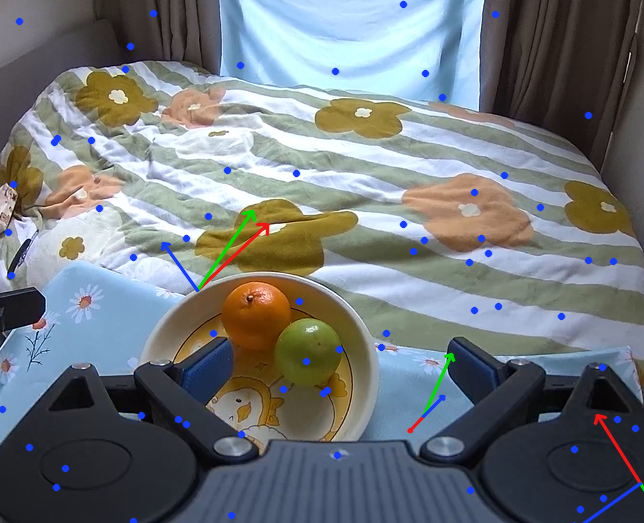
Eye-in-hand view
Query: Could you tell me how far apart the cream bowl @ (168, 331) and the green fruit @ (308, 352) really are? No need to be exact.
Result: Approximately 13 centimetres
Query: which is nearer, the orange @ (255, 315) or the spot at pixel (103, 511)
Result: The spot at pixel (103, 511)
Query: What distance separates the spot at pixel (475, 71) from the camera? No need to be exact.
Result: Approximately 122 centimetres
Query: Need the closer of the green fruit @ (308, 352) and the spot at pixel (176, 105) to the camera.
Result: The green fruit @ (308, 352)
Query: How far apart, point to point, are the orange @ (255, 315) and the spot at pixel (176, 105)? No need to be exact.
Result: Approximately 113 centimetres
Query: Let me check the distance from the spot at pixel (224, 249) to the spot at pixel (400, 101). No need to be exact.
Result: Approximately 78 centimetres
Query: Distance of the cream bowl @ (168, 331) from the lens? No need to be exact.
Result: Approximately 31 centimetres
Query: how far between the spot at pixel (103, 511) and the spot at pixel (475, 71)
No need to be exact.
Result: Approximately 157 centimetres
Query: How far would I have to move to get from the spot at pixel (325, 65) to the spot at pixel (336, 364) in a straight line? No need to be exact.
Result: Approximately 140 centimetres
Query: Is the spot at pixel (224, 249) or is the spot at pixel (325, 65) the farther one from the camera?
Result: The spot at pixel (325, 65)
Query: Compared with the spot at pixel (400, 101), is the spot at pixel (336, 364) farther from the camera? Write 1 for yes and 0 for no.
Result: 0
